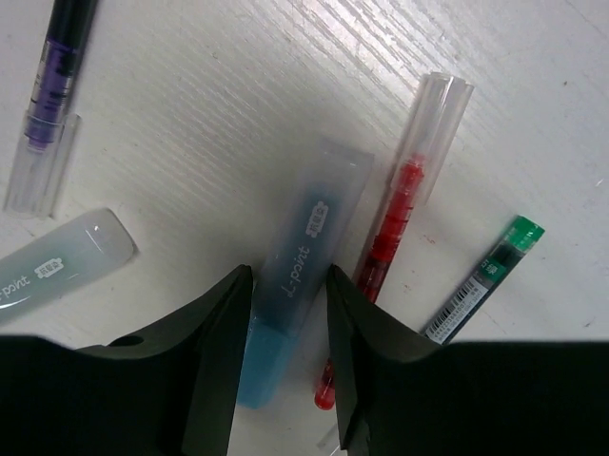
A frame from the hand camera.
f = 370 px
### Lateral shift needed to align the end effector with the red pen near 442,94? No need to be exact. Spell it out.
right two inches

### Give the depth of the red pen near 442,94 relative to the camera. No need to be exact. Spell it out.
five inches

